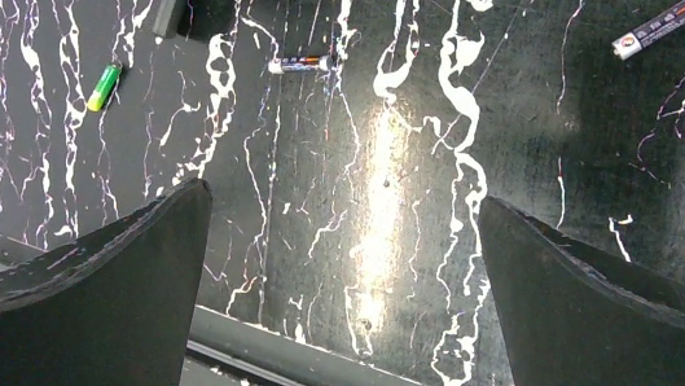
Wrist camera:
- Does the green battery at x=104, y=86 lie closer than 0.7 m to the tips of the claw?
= Yes.
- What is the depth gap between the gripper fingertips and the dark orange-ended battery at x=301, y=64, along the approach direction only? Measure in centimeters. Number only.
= 16.4
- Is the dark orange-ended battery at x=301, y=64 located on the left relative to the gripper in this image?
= Yes.
